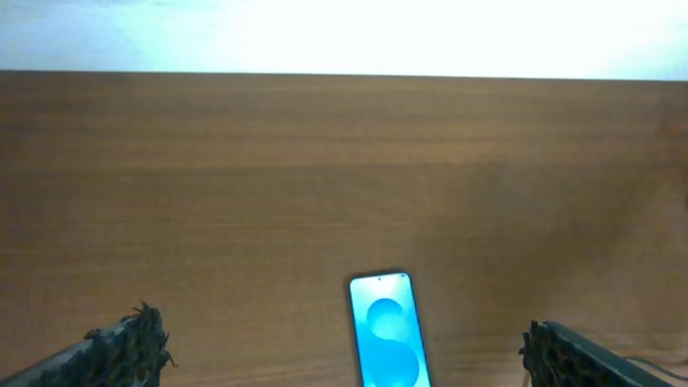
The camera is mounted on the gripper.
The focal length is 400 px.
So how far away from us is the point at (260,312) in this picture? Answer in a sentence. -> The estimated depth of the point at (260,312) from the camera is 0.448 m.
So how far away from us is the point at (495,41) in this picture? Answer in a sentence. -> The estimated depth of the point at (495,41) from the camera is 0.545 m.
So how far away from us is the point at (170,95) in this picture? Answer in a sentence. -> The estimated depth of the point at (170,95) from the camera is 0.549 m.
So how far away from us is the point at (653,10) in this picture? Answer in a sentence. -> The estimated depth of the point at (653,10) from the camera is 0.509 m.
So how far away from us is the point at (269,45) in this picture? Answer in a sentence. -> The estimated depth of the point at (269,45) from the camera is 0.528 m.
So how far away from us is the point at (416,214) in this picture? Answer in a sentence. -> The estimated depth of the point at (416,214) from the camera is 0.514 m.
